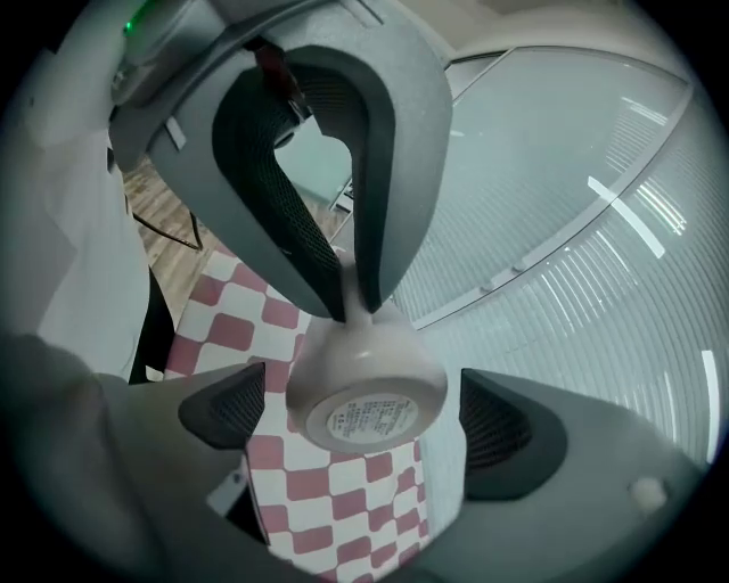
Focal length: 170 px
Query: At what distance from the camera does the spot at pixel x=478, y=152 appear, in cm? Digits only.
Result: 53.6
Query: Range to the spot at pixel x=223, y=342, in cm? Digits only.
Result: 28.3
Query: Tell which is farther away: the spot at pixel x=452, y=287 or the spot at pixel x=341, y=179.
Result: spot at pixel x=341, y=179
